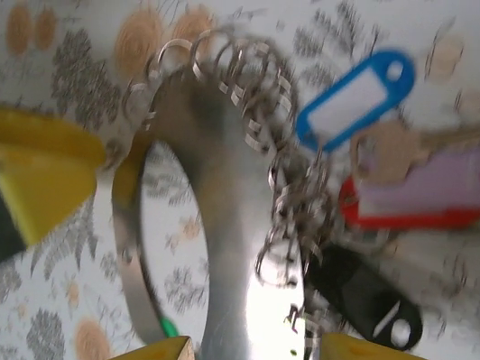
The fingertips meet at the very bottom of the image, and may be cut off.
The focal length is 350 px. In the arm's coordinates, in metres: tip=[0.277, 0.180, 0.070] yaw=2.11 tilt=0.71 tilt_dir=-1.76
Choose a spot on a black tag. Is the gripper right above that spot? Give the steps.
Black tag: pixel (367, 302)
Spot straight below the gripper: (327, 308)
Error right in the image ≈ 0.017 m
Error up in the image ≈ 0.005 m
Image right, in the arm's axes = (cos(yaw), sin(yaw)) = (cos(2.11), sin(2.11)) = (-0.513, 0.858)
Image up, in the arm's axes = (-sin(yaw), cos(yaw)) = (-0.858, -0.513)
Move = error right × image right + error up × image up = 0.017 × (-0.513, 0.858) + 0.005 × (-0.858, -0.513) = (-0.013, 0.012) m
Goal = tip + move = (0.277, 0.180) + (-0.013, 0.012) = (0.264, 0.192) m
Length of the move = √((-0.013)² + 0.012²) = 0.018 m
Lined up (within 0.02 m)? 0.018 < 0.02, so yes
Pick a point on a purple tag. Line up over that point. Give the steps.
Purple tag: pixel (466, 171)
Spot straight below the gripper: (327, 308)
Error right in the image ≈ 0.047 m
Error up in the image ≈ 0.049 m
Image right, in the arm's axes = (cos(yaw), sin(yaw)) = (cos(2.11), sin(2.11)) = (-0.513, 0.858)
Image up, in the arm's axes = (-sin(yaw), cos(yaw)) = (-0.858, -0.513)
Move = error right × image right + error up × image up = 0.047 × (-0.513, 0.858) + 0.049 × (-0.858, -0.513) = (-0.066, 0.015) m
Goal = tip + move = (0.277, 0.180) + (-0.066, 0.015) = (0.211, 0.195) m
Length of the move = √((-0.066)² + 0.015²) = 0.068 m
Lined up before moving (within 0.02 m)? 0.068 ≥ 0.02, so no
